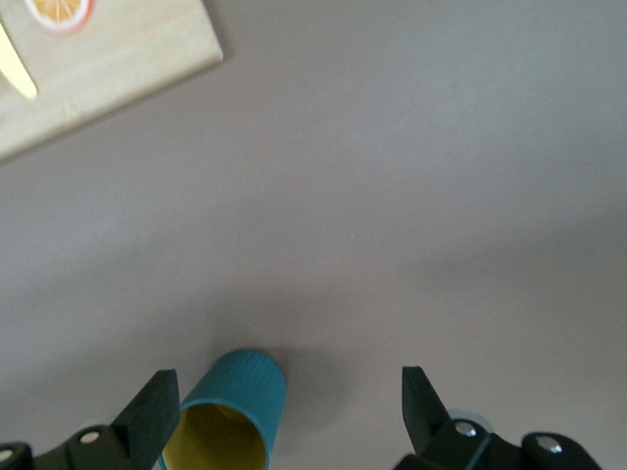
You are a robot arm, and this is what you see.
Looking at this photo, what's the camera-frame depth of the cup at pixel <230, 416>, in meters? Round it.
0.36 m

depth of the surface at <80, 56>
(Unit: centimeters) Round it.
32 cm

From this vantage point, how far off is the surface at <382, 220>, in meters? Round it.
0.33 m

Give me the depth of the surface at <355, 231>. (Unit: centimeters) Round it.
33 cm

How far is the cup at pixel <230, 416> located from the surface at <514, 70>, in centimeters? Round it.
40 cm

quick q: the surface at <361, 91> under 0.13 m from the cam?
no

